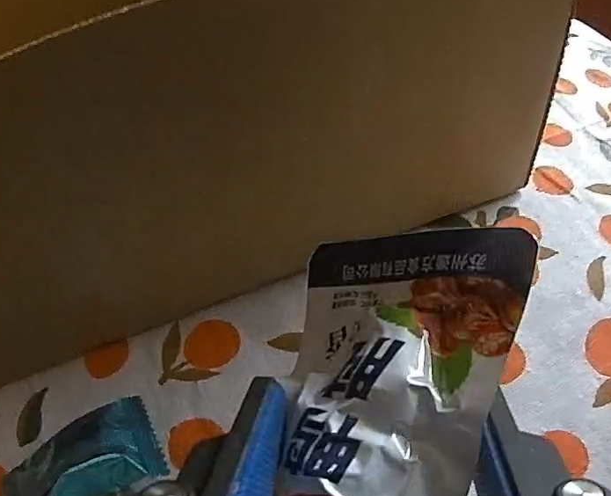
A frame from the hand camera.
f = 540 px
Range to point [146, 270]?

17.5 cm

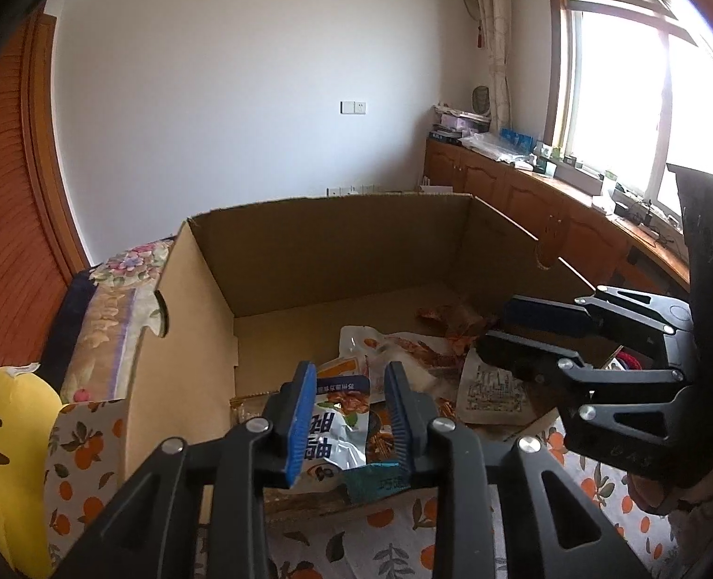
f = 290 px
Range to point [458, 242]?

32.7 cm

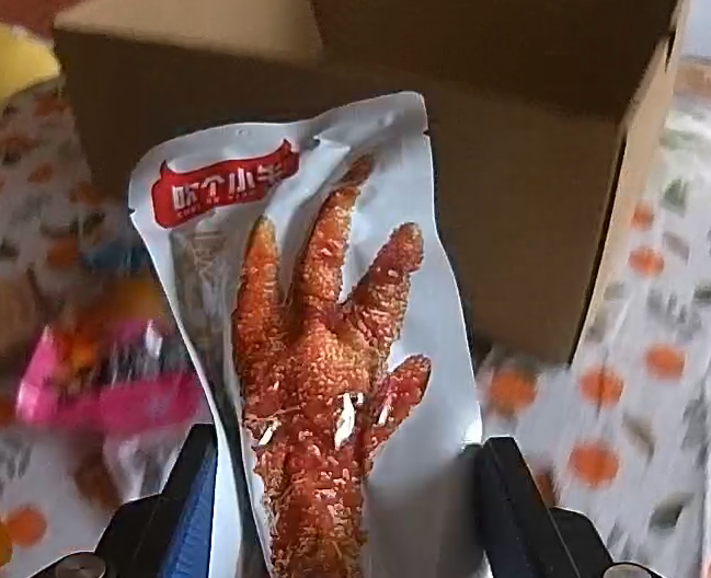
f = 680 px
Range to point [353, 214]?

13.4 cm

